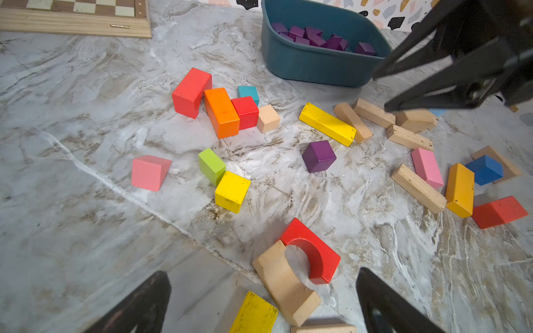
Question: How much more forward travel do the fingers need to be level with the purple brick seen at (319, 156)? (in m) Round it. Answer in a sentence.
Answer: Counting only the direction the gripper points, the purple brick seen at (319, 156) is ahead of the jaw tips by 0.16 m.

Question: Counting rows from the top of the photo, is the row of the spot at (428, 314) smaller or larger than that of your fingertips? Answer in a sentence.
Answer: The row number is larger for the spot at (428, 314).

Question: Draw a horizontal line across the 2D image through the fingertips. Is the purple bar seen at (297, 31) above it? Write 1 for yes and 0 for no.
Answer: 1.

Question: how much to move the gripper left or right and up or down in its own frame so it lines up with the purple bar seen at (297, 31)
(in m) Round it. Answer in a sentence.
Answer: Aligning the claw with the purple bar seen at (297, 31) in the gripper's own frame takes 0.07 m right and 0.16 m up.

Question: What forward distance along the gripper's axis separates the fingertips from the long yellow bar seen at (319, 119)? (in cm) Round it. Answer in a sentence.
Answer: Measured along the approach axis, the fingertips are short of the long yellow bar seen at (319, 119) by 23 cm.

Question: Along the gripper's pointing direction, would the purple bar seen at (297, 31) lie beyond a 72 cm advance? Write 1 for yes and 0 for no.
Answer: 0

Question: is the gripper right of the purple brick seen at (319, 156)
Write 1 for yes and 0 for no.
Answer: 0

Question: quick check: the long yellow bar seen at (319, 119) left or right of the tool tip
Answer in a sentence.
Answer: In the photo, the long yellow bar seen at (319, 119) is found to the right of the gripper.

